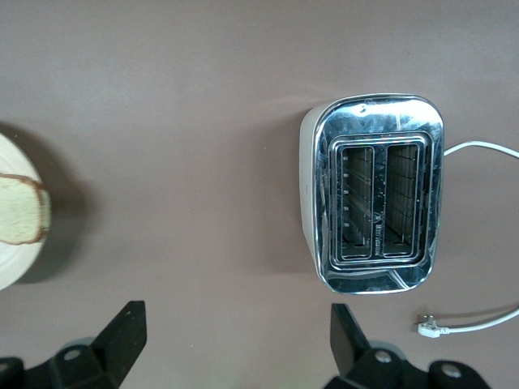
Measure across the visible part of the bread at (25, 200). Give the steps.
Physical span ≈ 11.9 cm
Edges: (25, 177), (25, 243)
Apparent span = 243 − 177 = 66 px
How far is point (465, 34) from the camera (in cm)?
49.4
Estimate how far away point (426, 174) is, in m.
0.368
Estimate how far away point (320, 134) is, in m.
0.356
